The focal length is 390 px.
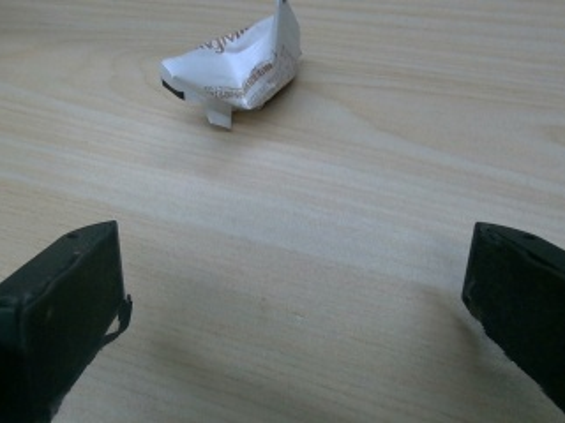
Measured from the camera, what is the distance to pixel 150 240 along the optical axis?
0.12 m

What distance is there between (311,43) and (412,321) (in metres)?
0.12

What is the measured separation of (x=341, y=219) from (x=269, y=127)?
4.5cm

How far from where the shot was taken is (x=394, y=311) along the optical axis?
0.353 ft

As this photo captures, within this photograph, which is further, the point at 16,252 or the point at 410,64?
the point at 410,64

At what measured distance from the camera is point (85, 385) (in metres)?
0.10

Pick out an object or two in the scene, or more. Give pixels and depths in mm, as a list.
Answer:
- packet [239, 69]: 125 mm

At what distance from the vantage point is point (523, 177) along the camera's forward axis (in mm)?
127

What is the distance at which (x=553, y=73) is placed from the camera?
0.485ft

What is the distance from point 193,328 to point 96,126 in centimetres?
9.0

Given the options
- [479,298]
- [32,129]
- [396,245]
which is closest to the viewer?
[479,298]

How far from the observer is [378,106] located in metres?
0.14

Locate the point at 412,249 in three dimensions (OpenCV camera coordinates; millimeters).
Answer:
(38, 11, 116)

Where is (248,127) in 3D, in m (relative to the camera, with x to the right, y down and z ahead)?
(-0.013, -0.031, 0.141)

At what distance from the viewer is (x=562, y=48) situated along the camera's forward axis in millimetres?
154

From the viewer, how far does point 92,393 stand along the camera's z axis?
0.323ft

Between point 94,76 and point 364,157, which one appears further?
point 94,76

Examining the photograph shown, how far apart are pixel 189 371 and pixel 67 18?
6.99 inches
